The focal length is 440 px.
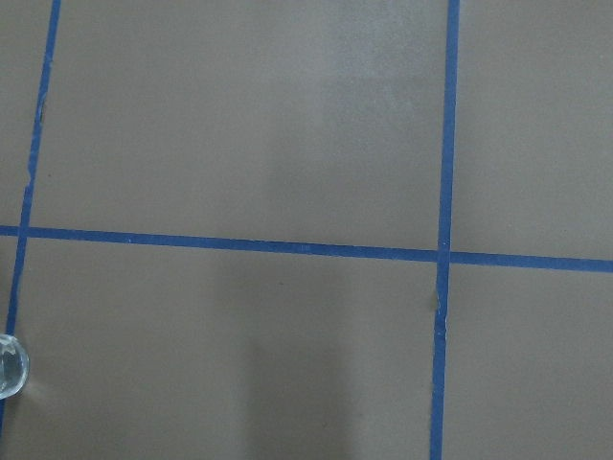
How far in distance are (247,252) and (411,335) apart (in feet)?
0.535

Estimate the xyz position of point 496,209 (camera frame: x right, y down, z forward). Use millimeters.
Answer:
(164, -17, 385)

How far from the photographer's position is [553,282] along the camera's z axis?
0.373 metres

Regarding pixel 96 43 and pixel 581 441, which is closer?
pixel 581 441

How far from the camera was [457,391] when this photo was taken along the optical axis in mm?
373

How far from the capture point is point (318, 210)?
403 mm

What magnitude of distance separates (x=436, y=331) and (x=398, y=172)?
0.143 meters

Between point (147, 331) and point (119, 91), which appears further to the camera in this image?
point (119, 91)

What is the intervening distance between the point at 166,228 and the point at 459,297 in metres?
0.273

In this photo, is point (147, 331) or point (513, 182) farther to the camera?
point (147, 331)

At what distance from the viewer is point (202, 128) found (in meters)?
0.425

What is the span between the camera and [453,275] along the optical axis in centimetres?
38.3

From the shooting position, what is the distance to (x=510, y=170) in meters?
0.387

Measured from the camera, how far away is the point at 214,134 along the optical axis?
42.3 cm

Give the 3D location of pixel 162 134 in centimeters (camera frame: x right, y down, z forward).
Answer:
(-14.1, -9.1, 42.9)

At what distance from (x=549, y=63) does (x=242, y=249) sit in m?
0.321

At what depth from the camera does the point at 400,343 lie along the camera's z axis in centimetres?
38.3

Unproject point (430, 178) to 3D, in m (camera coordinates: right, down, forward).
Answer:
(0.109, -0.044, 0.394)

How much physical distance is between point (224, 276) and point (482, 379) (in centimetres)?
24.1

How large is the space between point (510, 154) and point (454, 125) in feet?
0.179

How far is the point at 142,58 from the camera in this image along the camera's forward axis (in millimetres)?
441
